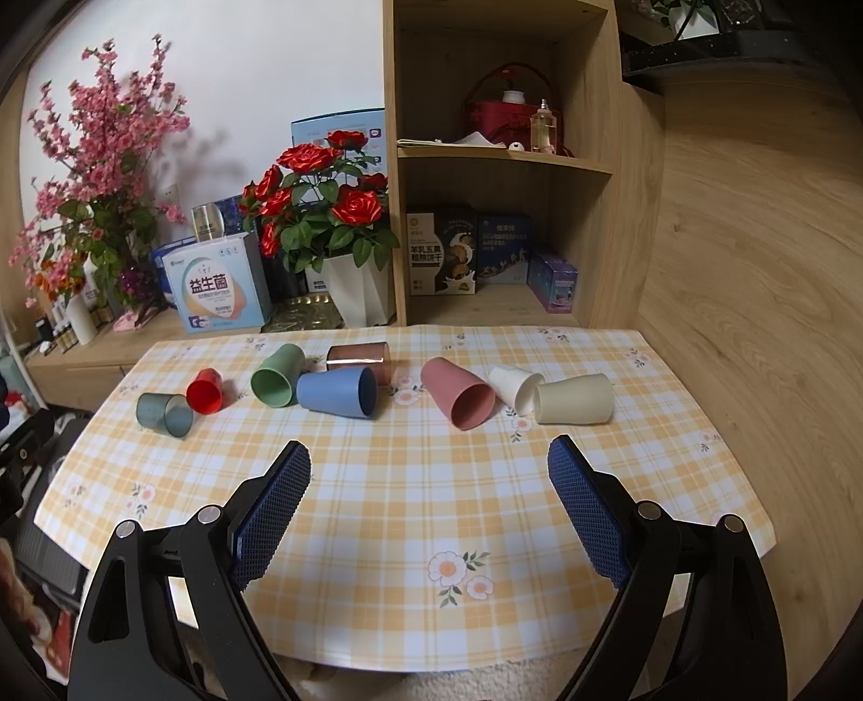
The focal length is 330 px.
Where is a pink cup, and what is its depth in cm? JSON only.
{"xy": [457, 394], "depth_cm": 41.1}
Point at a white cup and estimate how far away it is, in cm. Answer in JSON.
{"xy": [512, 387], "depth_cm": 44.1}
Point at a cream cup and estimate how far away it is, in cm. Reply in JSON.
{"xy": [574, 399], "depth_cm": 41.3}
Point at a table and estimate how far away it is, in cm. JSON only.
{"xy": [431, 540], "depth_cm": 31.4}
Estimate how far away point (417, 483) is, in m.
0.376
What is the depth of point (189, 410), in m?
0.445
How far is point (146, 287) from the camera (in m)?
0.848
